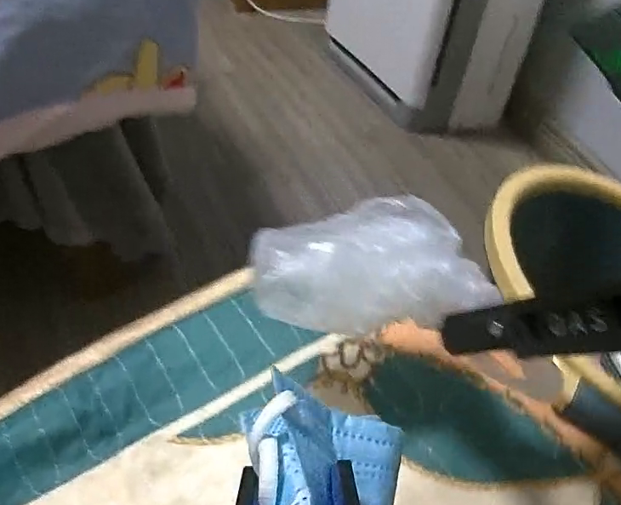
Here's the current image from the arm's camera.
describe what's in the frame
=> A gripper at the bottom edge is by a blue face mask, with clear plastic, a yellow-rimmed bin and a patterned rug on a wood-look floor, plus the edge of a bed and a white cabinet-like unit behind.
20 centimeters — is the point at (204, 358) closer than that to the camera? Answer yes or no.
=> no
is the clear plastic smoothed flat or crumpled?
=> crumpled up
How far into the scene is the patterned rug at (43, 473), counting from the camera? Report lengths in centimetres.
=> 21.9 centimeters
closer one? the point at (300, 32) / the point at (441, 393)
=> the point at (441, 393)
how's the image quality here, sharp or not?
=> It's fairly soft and blurry, with dim indoor lighting.
How much more remote from the camera is the point at (551, 43) than the point at (452, 421)? Report lengths in centimetres.
=> 62.2 centimeters
